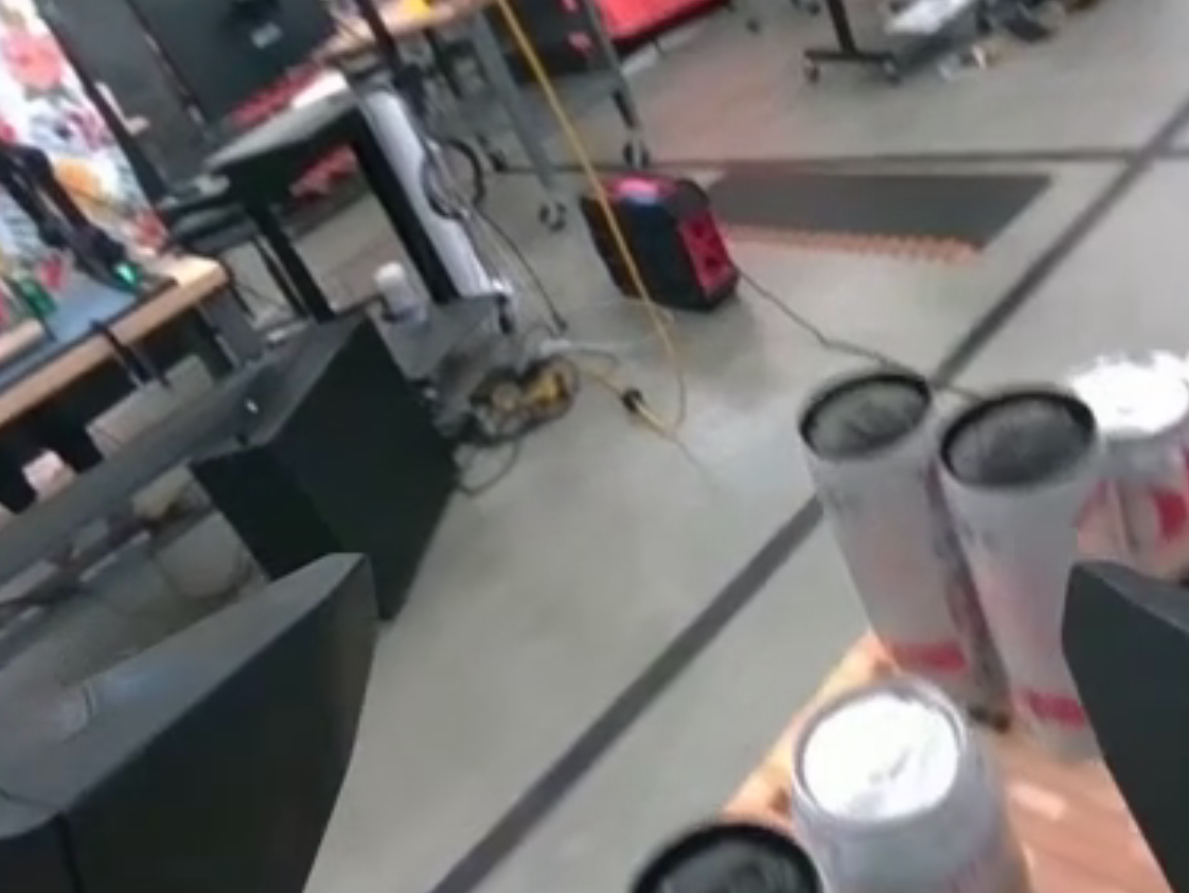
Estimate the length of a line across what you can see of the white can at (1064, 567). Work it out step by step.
True size ~ 5.3 cm
Opposite edges: (976, 594), (1123, 550)
Size in the image = sqrt((1123 - 976)**2 + (594 - 550)**2) = 153 px
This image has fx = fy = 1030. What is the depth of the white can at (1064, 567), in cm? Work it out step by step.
Distance = focal length * true size / size in the image = 1030 * 5.3 / 153 = 35.7 cm
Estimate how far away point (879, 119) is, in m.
3.939
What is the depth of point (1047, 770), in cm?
42.1
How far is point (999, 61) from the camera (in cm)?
394.9
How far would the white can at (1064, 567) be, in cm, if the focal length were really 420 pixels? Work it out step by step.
Distance = focal length * true size / size in the image = 420 * 5.3 / 153 = 14.5 cm
